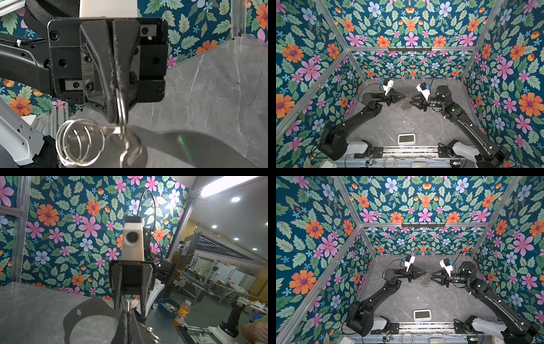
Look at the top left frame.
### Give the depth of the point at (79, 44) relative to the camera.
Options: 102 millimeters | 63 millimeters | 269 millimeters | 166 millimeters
166 millimeters

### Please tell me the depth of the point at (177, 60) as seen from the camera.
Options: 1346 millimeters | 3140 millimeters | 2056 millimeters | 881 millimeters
881 millimeters

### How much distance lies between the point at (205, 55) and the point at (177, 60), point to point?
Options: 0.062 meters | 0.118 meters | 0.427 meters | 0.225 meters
0.118 meters

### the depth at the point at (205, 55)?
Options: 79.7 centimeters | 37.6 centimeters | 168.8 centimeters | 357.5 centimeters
79.7 centimeters

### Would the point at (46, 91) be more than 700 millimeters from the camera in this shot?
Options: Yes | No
No

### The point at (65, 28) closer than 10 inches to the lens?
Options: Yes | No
Yes

